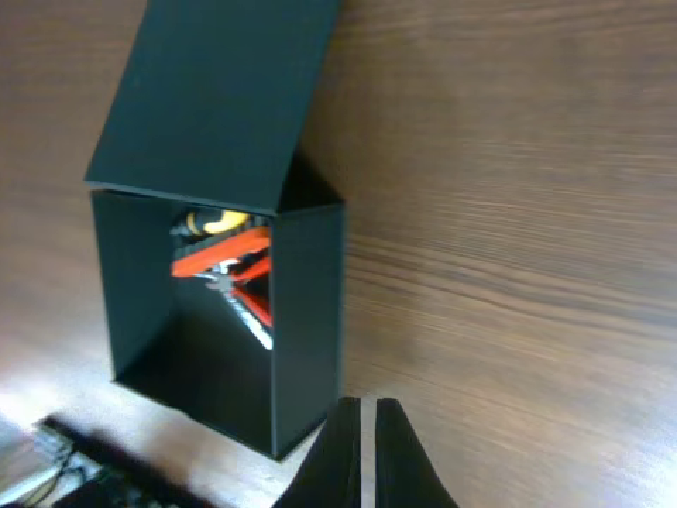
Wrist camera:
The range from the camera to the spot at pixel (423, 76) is 0.296 m.
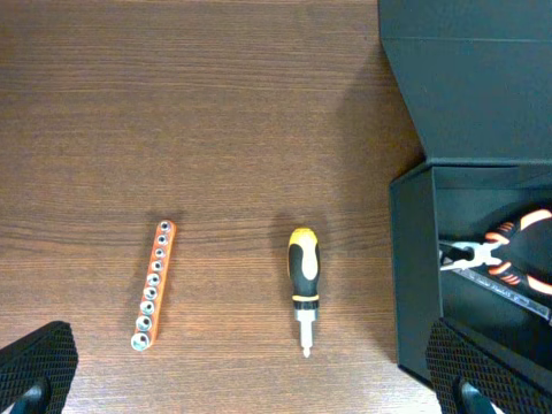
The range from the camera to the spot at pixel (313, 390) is 0.355 m.
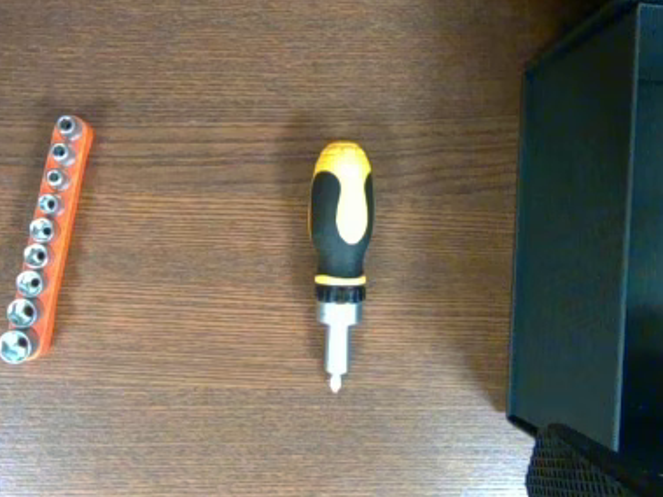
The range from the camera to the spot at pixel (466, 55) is 0.302 m.
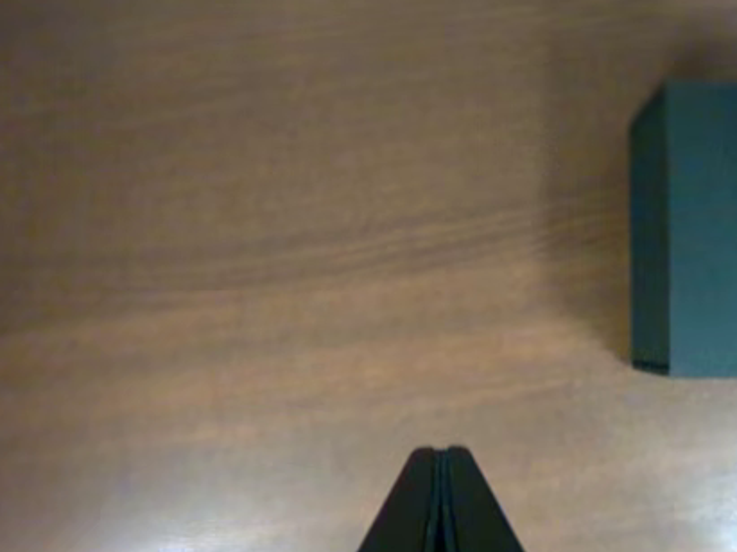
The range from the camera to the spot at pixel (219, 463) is 0.451 m.
